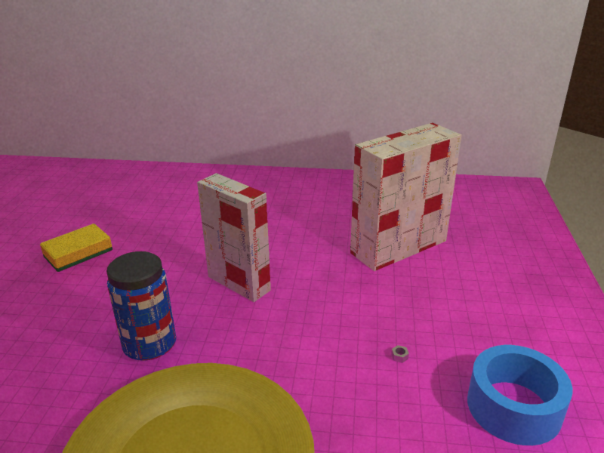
* **the sponge at pixel (75, 247) depth:** 90 cm
* **the nut at pixel (402, 351) depth from viewpoint:** 72 cm
* **camera distance pixel (543, 328) minus pixel (555, 426):** 17 cm
* **closer to viewer pixel (436, 451) vs pixel (533, 32):** Pixel (436, 451)
* **pixel (178, 87) distance to camera:** 115 cm
